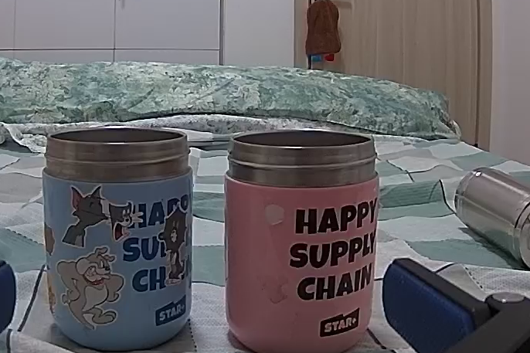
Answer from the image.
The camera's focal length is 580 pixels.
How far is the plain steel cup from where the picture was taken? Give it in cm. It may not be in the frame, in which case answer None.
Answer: ~39.4 centimetres
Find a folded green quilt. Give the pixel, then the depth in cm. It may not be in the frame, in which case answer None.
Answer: (87, 89), 121.4 centimetres
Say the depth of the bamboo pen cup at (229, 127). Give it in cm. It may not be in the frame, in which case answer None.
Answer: None
